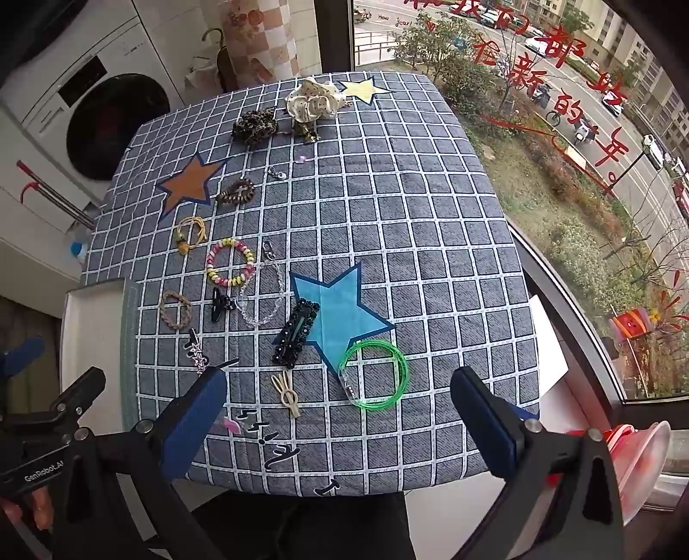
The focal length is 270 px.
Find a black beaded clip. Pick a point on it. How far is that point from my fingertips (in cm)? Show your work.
Where the fingertips would meet: pixel (339, 367), depth ≈ 12.9 cm
Black beaded clip: pixel (295, 331), depth ≈ 29.3 cm
Forward = object depth - fingertip depth = 29.3 - 12.9 = 16.4 cm
Right of the fingertips ≈ -4.8 cm
Down from the fingertips ≈ 0.5 cm
Distance = sqrt(forward^2 + right^2 + down^2) = sqrt(16.4^2 + (-4.8)^2 + 0.5^2) = 17.1 cm
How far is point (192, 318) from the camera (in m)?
0.31
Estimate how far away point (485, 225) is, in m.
0.33
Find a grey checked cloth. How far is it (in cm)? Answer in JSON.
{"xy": [393, 193], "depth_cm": 34.5}
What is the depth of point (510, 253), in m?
0.31
